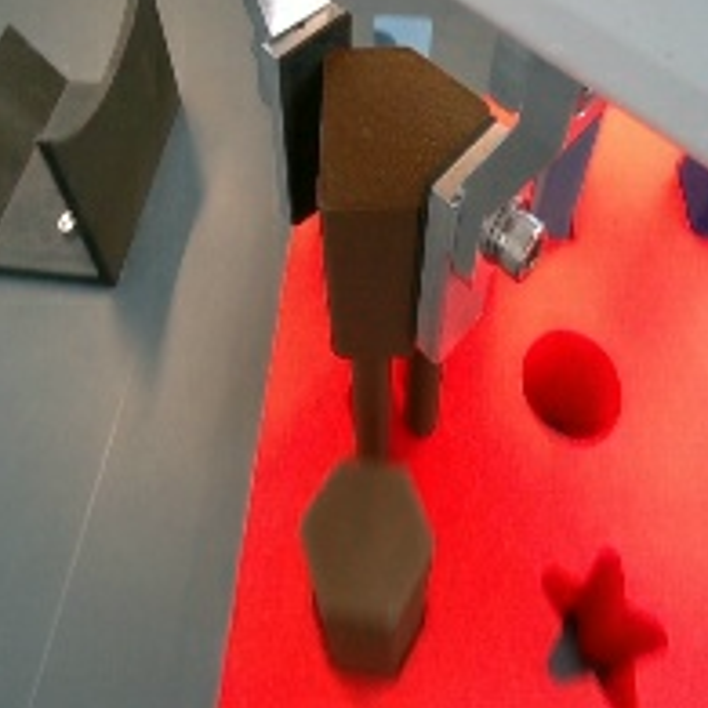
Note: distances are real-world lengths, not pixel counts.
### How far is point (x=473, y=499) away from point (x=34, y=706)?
7.0 inches.

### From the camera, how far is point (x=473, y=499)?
7.5 inches.

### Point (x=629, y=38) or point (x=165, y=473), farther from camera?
Point (x=165, y=473).

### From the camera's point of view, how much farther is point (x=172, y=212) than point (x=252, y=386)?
2.0 inches.

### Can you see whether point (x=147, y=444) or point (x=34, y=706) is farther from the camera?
Point (x=147, y=444).

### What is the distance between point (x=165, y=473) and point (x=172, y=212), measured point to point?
4.9 inches.

